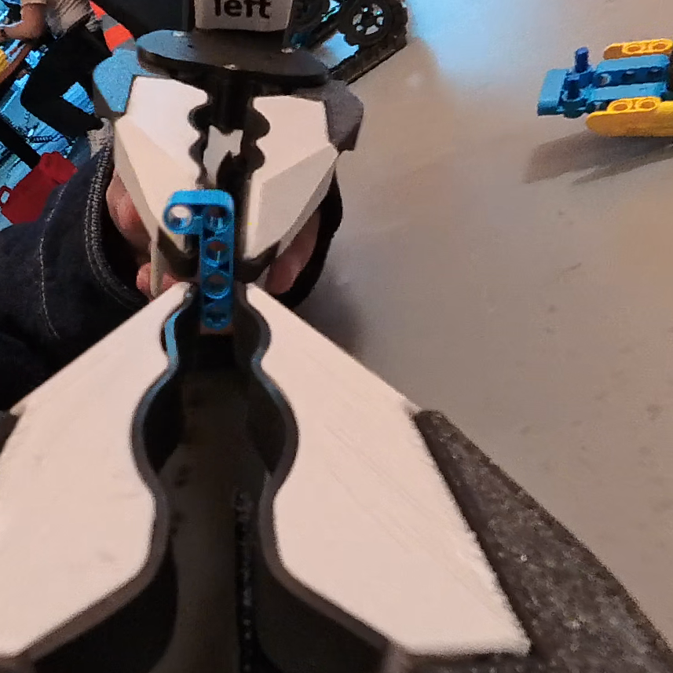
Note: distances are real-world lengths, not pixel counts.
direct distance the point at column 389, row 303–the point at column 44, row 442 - 215 millimetres
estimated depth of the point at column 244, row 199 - 155 millimetres
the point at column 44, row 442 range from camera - 82 millimetres
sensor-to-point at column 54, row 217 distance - 344 millimetres
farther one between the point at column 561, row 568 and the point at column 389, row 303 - The point at column 389, row 303
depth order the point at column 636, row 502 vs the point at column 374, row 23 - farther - The point at column 374, row 23
